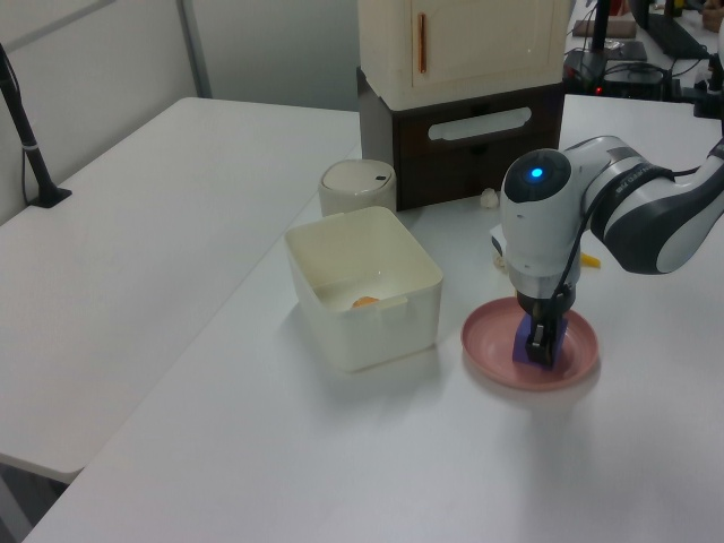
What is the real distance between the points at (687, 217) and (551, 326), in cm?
26.1
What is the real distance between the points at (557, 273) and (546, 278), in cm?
1.3
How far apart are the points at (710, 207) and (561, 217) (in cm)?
14.6
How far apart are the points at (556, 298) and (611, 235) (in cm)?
13.8
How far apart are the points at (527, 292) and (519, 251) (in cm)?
7.7
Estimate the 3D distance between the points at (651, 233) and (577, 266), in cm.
12.9
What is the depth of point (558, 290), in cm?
82.3
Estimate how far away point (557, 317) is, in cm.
87.9
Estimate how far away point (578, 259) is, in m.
0.811
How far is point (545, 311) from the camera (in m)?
0.869
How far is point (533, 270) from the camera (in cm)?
79.9
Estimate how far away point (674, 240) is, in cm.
69.4
